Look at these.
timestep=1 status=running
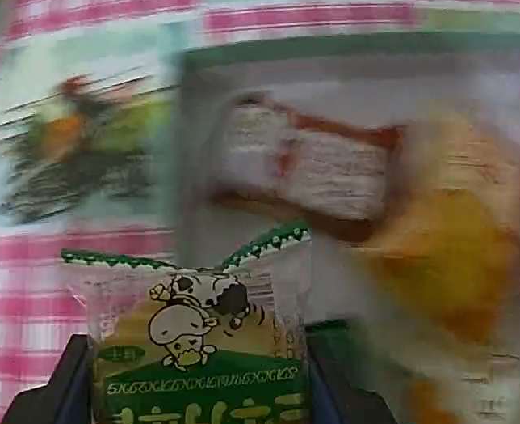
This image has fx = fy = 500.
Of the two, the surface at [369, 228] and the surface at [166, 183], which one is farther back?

The surface at [166, 183]

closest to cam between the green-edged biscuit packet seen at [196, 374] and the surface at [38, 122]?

The green-edged biscuit packet seen at [196, 374]

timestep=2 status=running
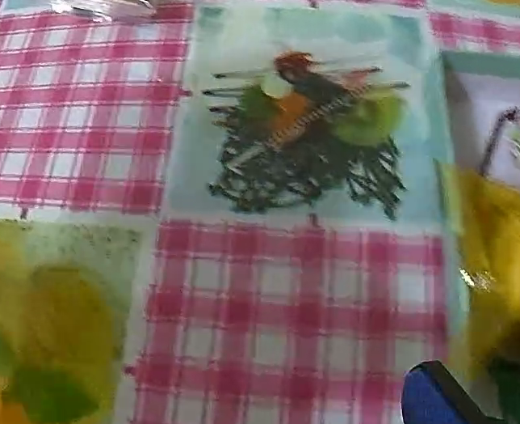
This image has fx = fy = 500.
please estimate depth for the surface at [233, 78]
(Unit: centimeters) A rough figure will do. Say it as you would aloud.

Twenty-three centimetres

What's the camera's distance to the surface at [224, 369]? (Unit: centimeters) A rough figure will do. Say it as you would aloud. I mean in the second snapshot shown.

Seventeen centimetres

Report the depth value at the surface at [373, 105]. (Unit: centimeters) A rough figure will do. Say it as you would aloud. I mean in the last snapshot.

Twenty-two centimetres

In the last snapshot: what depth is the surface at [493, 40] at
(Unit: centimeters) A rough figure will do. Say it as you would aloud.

Twenty-three centimetres

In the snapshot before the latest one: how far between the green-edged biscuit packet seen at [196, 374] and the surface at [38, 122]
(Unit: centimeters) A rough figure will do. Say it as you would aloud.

Nineteen centimetres

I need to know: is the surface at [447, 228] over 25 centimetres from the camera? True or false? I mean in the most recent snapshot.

False

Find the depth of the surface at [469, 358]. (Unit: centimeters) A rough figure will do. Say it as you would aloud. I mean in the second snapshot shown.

Fourteen centimetres

